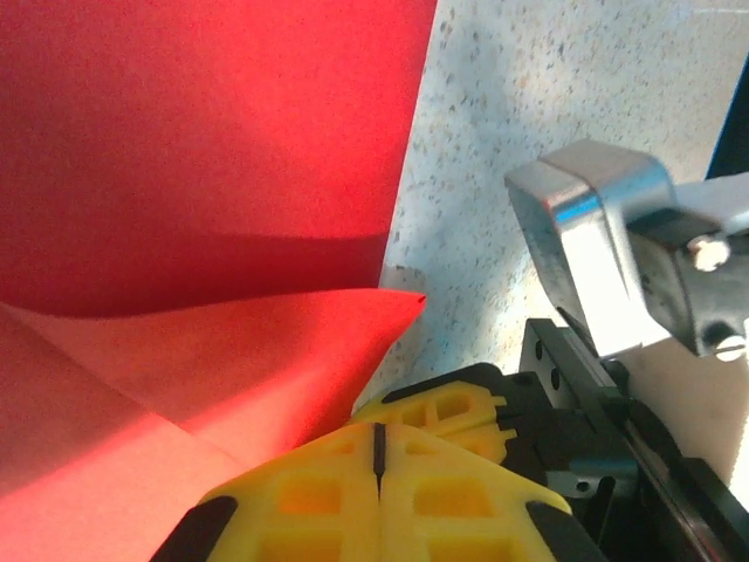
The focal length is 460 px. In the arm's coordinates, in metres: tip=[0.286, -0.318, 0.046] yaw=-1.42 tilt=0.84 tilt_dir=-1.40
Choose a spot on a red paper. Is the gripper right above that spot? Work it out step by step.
Red paper: at (212, 153)
Where the gripper would land: (288, 383)
Offset right in the image ≈ -0.008 m
Offset up in the image ≈ 0.056 m
Image right, in the arm's axes = (cos(yaw), sin(yaw)) = (cos(-1.42), sin(-1.42)) = (0.150, -0.989)
Image up, in the arm's axes = (-sin(yaw), cos(yaw)) = (0.989, 0.150)
Move = offset right * image right + offset up * image up = -0.008 * (0.150, -0.989) + 0.056 * (0.989, 0.150) = (0.054, 0.016) m
Target = tip + move = (0.286, -0.318) + (0.054, 0.016) = (0.340, -0.302) m
Distance to move = sqrt(0.054^2 + 0.016^2) = 0.056 m
Lined up (within 0.02 m)? 0.056 >= 0.02, so no
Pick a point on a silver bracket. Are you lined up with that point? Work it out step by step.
Silver bracket: at (585, 251)
Where the gripper would land: (288, 383)
Offset right in the image ≈ 0.041 m
Offset up in the image ≈ 0.036 m
Image right, in the arm's axes = (cos(yaw), sin(yaw)) = (cos(-1.42), sin(-1.42)) = (0.150, -0.989)
Image up, in the arm's axes = (-sin(yaw), cos(yaw)) = (0.989, 0.150)
Move = offset right * image right + offset up * image up = 0.041 * (0.150, -0.989) + 0.036 * (0.989, 0.150) = (0.042, -0.035) m
Target = tip + move = (0.286, -0.318) + (0.042, -0.035) = (0.328, -0.353) m
Distance to move = sqrt(0.042^2 + (-0.035)^2) = 0.055 m
Lined up (within 0.02 m)? 0.055 >= 0.02, so no
